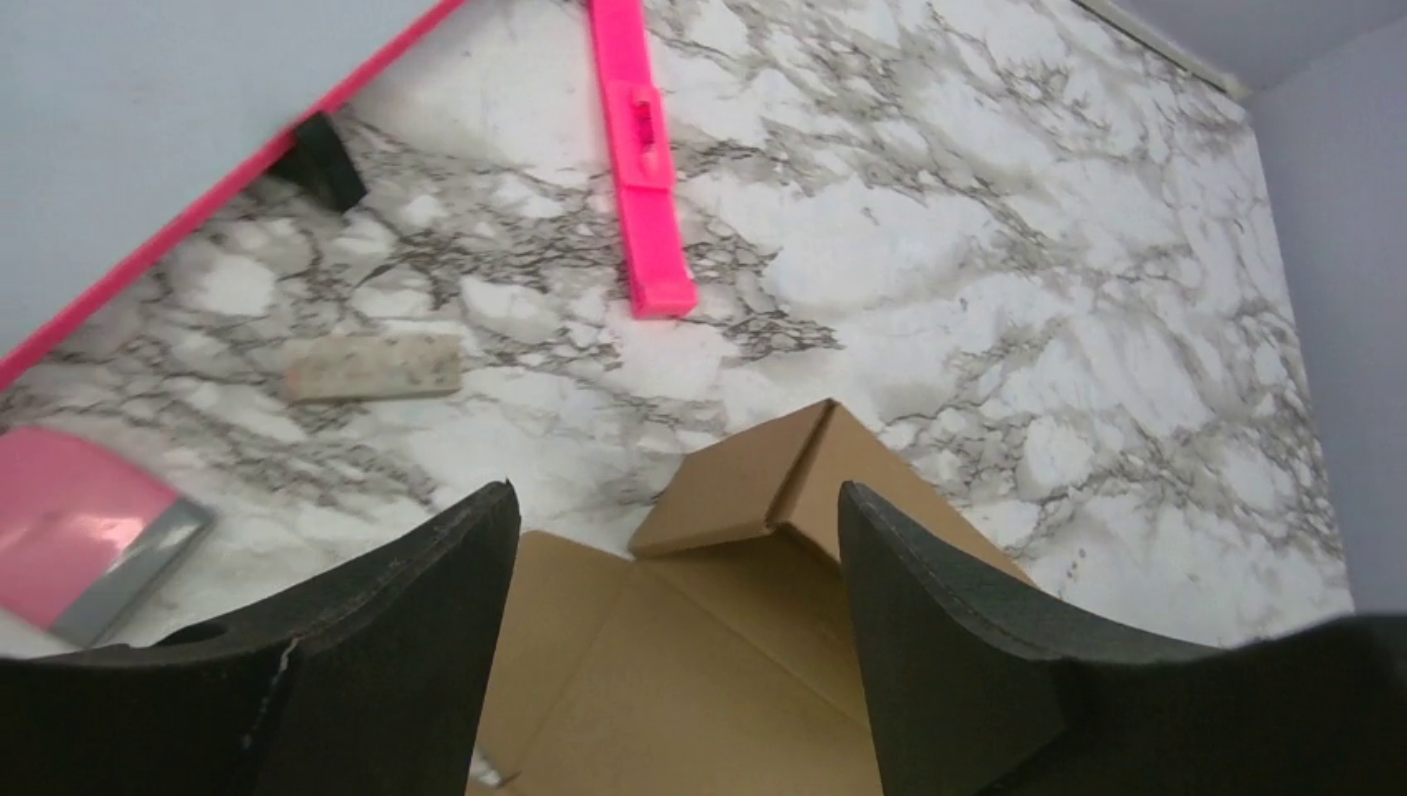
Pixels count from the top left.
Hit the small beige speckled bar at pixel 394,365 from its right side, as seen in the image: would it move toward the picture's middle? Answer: no
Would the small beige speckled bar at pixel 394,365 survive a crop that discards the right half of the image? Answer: yes
